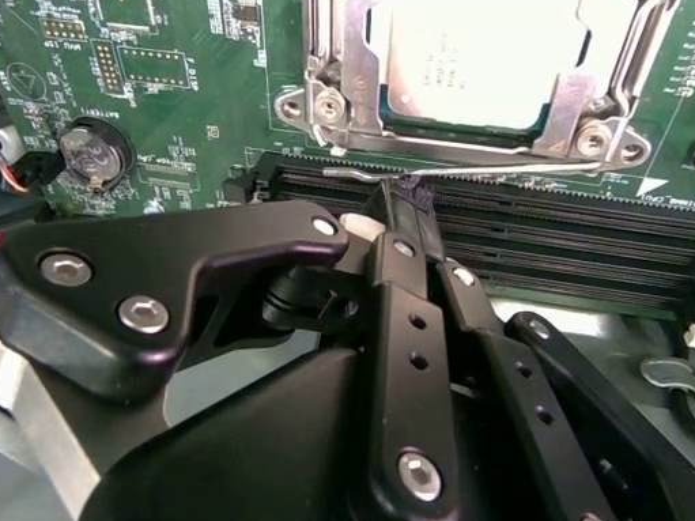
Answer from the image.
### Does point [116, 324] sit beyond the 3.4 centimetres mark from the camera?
yep

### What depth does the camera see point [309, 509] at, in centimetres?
6.2 centimetres

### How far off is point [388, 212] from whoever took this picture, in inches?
5.3 inches

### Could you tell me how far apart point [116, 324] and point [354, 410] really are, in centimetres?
3.5 centimetres

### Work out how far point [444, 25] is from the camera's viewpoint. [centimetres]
12.1 centimetres

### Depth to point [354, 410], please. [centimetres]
7.8 centimetres

